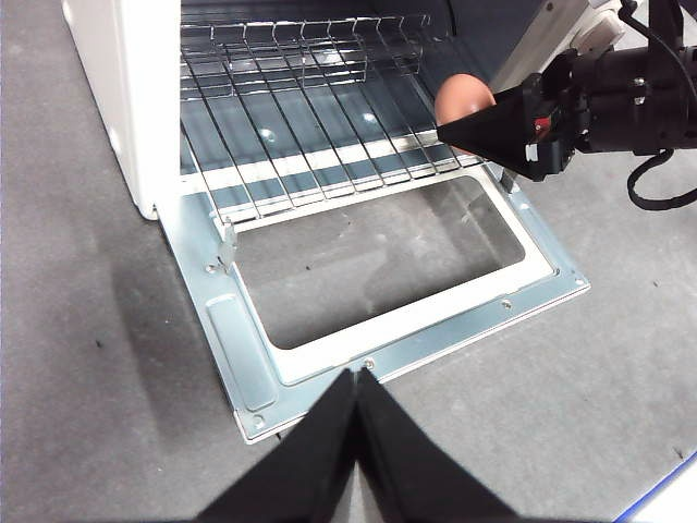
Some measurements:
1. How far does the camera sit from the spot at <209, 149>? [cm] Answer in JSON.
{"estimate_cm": 39.1}
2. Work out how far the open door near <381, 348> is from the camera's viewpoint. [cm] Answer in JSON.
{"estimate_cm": 34.6}
